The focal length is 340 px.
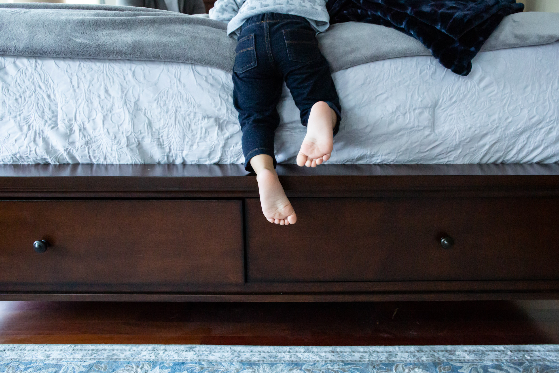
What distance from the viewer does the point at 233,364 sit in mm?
721

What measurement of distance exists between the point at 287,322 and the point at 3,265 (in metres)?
0.66

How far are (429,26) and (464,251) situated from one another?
20.0 inches

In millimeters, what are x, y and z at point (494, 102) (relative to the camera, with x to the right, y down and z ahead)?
(487, -191, 763)

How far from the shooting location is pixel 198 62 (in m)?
0.75

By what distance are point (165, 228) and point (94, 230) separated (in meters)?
0.15

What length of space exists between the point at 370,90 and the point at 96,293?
0.76m

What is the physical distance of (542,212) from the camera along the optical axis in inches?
28.5

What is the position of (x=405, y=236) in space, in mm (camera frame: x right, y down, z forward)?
(274, 109, 732)

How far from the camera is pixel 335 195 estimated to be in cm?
70

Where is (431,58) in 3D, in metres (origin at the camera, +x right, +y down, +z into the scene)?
(0.34, -0.29, 0.76)

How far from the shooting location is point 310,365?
0.72m

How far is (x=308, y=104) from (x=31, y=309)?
92 centimetres

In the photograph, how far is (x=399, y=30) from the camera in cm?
78

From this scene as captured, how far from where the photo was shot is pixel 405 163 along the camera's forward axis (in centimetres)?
80

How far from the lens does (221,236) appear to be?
2.37 ft

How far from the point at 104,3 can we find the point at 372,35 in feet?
7.23

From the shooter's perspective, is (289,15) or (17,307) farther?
(17,307)

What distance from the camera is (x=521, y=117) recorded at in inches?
30.1
